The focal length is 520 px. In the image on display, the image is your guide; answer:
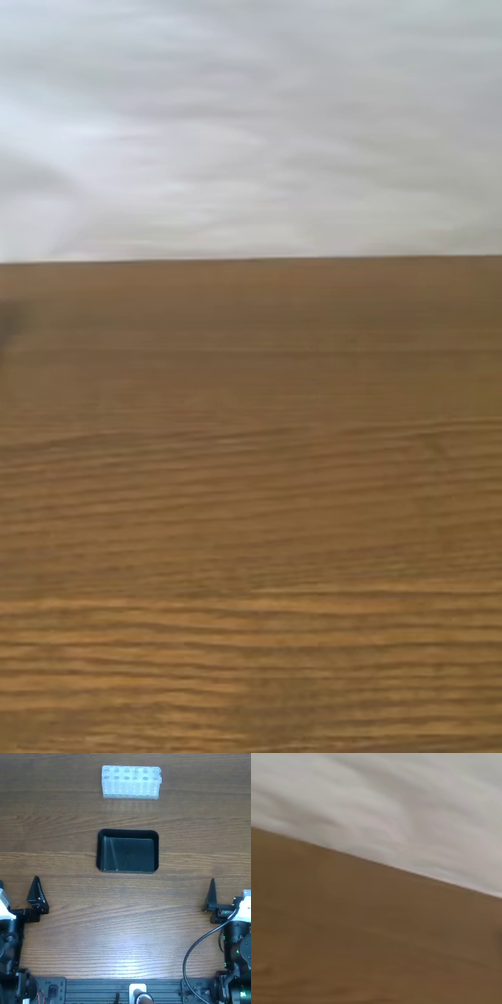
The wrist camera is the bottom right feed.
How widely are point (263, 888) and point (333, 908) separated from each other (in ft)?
0.237

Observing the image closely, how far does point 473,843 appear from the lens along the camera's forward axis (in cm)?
63.2

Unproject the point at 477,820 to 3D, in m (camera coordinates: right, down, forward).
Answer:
(0.119, -0.067, 0.620)

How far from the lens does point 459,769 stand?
0.596 metres

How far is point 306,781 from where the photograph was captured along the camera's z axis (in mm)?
609

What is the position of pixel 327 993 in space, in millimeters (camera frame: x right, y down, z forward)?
(-38, 89, 395)

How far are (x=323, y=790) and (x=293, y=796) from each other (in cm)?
3.7

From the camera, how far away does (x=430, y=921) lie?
54.7cm

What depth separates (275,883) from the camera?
1.735 feet

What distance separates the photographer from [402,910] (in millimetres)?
551

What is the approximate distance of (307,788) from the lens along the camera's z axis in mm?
613

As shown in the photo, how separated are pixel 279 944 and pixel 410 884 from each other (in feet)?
0.729

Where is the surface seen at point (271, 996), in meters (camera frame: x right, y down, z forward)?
(-0.078, 0.087, 0.375)

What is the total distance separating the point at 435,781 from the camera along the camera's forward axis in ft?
1.978

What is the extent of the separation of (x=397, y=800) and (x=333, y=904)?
0.162 metres

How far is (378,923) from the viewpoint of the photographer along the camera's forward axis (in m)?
0.516
